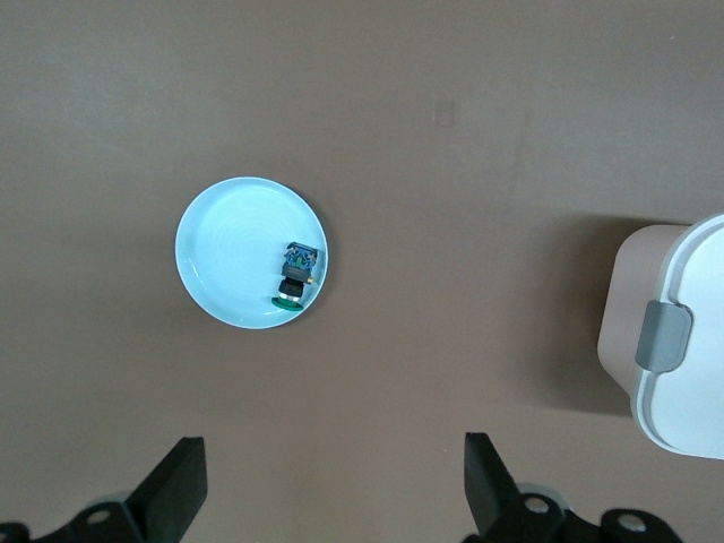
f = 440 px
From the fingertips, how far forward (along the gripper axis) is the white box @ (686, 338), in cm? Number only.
22.4
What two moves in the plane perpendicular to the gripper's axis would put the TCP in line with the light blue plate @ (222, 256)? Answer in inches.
left: 6.5 and up: 2.1
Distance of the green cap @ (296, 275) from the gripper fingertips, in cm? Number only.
35.9
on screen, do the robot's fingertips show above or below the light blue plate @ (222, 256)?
below
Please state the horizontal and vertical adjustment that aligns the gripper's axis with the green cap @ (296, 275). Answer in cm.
left: 7.0 and up: 3.3
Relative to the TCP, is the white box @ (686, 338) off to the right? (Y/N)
Y
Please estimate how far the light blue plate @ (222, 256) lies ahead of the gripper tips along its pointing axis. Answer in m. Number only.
0.378
